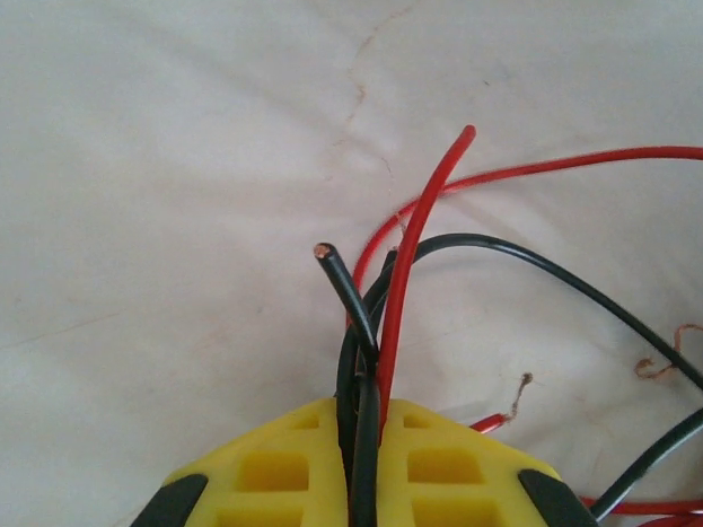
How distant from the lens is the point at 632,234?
14.0cm

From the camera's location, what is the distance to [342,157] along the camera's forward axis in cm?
12.9

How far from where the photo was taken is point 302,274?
0.119 meters

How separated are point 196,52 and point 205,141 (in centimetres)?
2.9

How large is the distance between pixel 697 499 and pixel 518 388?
0.192 ft

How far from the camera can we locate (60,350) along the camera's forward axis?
0.342 feet

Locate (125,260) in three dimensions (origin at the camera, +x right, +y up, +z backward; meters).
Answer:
(-0.057, 0.001, -0.112)

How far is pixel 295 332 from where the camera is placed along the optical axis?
0.376 feet

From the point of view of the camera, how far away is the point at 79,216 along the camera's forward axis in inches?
4.44

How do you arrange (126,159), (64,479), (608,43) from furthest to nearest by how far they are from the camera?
(608,43), (126,159), (64,479)

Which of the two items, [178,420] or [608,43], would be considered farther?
[608,43]

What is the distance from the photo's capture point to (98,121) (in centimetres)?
12.0

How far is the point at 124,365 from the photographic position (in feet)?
0.347

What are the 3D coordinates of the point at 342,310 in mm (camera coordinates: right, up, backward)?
(-2, -13, -118)

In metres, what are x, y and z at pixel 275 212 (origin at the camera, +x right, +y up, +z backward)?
(-0.021, 0.014, -0.122)

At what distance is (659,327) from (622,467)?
4.3 cm

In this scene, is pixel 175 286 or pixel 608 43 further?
pixel 608 43

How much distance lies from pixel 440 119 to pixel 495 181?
0.026m

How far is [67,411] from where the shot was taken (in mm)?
101

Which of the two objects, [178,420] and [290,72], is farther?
[290,72]

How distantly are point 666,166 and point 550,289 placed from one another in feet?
0.219

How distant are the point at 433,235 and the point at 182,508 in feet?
0.306

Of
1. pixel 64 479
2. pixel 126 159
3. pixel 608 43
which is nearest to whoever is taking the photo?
pixel 64 479
